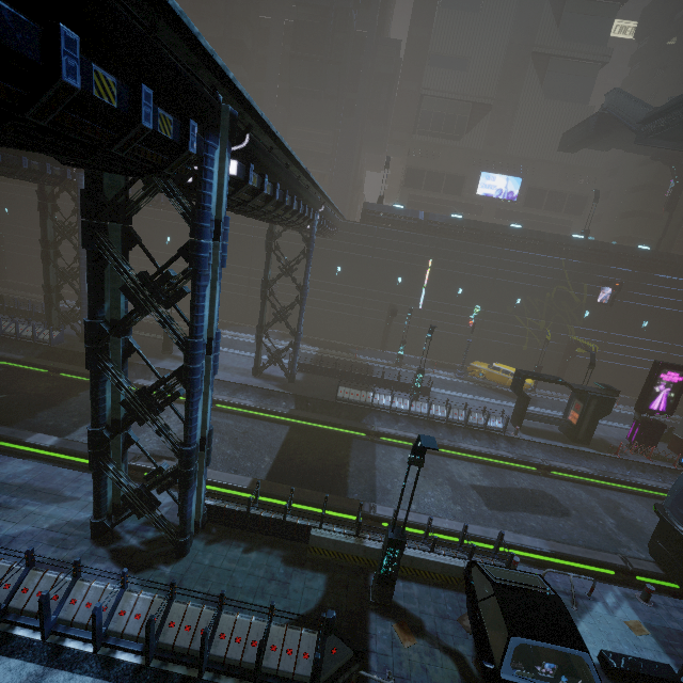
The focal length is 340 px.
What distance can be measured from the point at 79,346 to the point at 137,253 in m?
15.8

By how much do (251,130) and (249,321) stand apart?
2898cm

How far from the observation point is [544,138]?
140 feet

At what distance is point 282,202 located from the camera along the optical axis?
13195 mm

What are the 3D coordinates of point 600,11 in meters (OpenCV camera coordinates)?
(30.00, -38.29, 39.59)

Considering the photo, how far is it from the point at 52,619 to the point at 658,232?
50.5 metres

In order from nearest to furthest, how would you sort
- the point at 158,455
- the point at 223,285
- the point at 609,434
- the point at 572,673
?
the point at 572,673 → the point at 158,455 → the point at 609,434 → the point at 223,285

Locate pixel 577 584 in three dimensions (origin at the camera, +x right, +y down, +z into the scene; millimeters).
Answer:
(7939, 8154, 11469)

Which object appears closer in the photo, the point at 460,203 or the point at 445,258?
the point at 445,258

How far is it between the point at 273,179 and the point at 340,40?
1554 inches

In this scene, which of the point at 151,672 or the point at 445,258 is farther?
the point at 445,258

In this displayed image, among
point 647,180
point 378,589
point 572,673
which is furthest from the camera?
point 647,180

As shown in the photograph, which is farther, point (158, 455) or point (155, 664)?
point (158, 455)

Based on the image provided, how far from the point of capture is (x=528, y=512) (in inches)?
640

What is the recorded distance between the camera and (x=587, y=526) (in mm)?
16016

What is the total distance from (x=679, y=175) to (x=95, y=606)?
165ft

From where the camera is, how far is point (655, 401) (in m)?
21.4

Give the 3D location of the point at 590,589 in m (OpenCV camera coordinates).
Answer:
(8.05, 8.01, 11.03)

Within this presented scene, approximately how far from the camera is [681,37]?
40.4m

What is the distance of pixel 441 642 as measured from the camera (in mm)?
8961

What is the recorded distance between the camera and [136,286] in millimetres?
8078

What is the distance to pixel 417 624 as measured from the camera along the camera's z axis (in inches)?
366

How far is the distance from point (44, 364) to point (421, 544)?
23.5m
